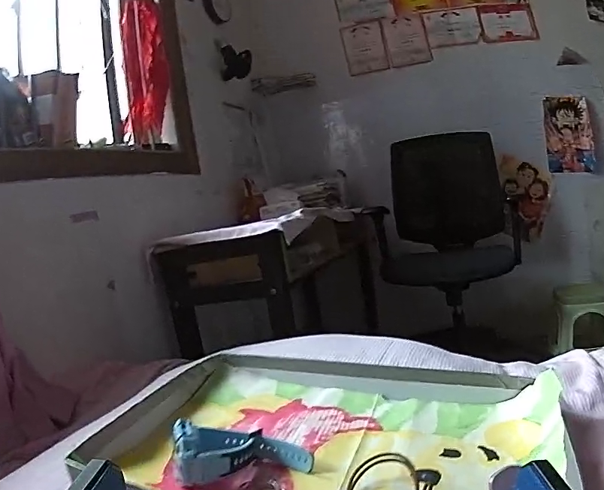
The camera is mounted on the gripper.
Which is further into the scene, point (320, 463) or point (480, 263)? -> point (480, 263)
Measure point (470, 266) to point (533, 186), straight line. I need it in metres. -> 0.75 metres
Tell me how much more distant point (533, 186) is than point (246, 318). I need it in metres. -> 0.32 metres
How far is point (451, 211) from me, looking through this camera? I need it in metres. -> 1.87 metres
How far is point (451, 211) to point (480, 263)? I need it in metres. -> 0.39 metres
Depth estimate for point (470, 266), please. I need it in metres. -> 1.54 metres
